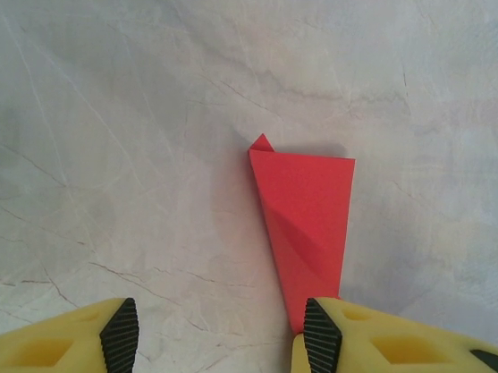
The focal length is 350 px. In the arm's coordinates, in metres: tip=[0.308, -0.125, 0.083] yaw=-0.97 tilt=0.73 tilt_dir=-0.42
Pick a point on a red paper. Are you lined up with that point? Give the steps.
Red paper: pixel (305, 190)
Spot straight below the gripper: (123, 255)
Error right in the picture ≈ 0.100 m
Error up in the picture ≈ 0.021 m
Picture right, in the arm's axes = (cos(yaw), sin(yaw)) = (cos(-0.97), sin(-0.97)) = (0.565, -0.825)
Picture up, in the arm's axes = (-sin(yaw), cos(yaw)) = (0.825, 0.565)
Move = error right · picture right + error up · picture up = 0.100 · (0.565, -0.825) + 0.021 · (0.825, 0.565) = (0.074, -0.071) m
Goal = tip + move = (0.308, -0.125) + (0.074, -0.071) = (0.382, -0.196) m
Length of the move = √(0.074² + (-0.071)²) = 0.103 m
Lined up (within 0.02 m)? 0.103 ≥ 0.02, so no
